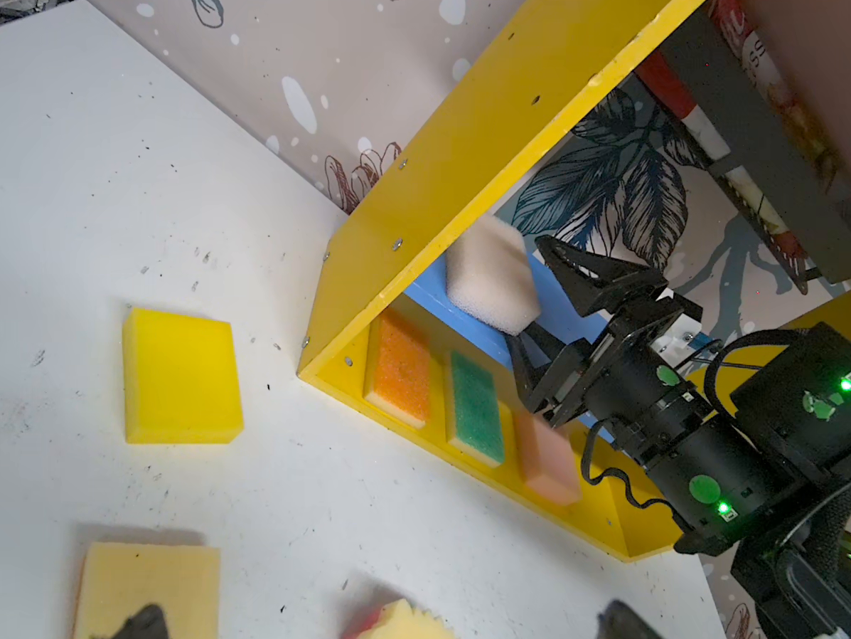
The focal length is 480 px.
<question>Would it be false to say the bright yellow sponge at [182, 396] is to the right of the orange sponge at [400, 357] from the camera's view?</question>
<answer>yes</answer>
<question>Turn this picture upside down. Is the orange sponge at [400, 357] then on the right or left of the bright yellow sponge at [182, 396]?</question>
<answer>left</answer>
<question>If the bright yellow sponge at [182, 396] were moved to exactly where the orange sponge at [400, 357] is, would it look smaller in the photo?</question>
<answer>yes</answer>
